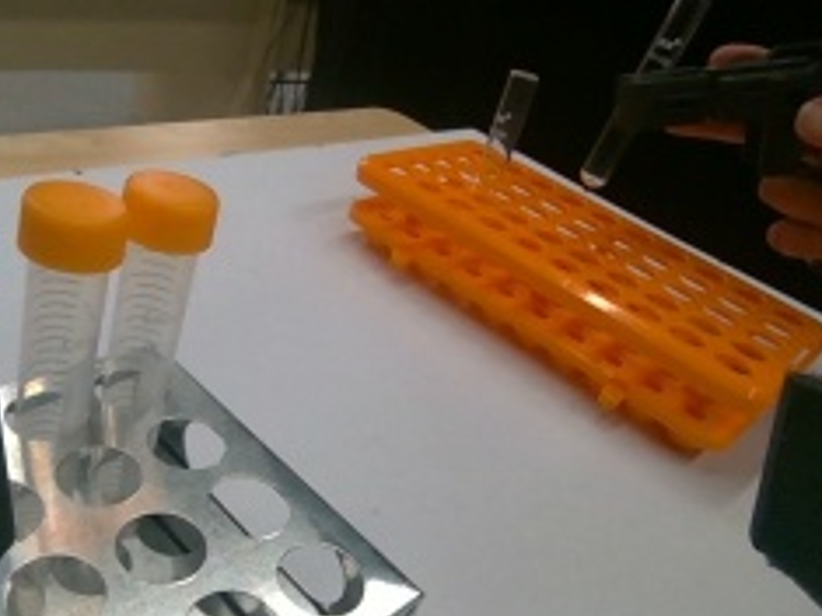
Q: In the real world, how wide is the orange cap @ column 71, row 222? Answer in centimeters. A rough figure will do.
A: It measures about 2 cm.
Q: From the camera, how far is the orange-capped tube @ column 169, row 201? Answer in centimeters. A rough figure will do.
A: I'd say 16 cm.
Q: Given the orange rack and the orange cap @ column 71, row 222, return the one closer to the camera.
A: The orange cap is closer.
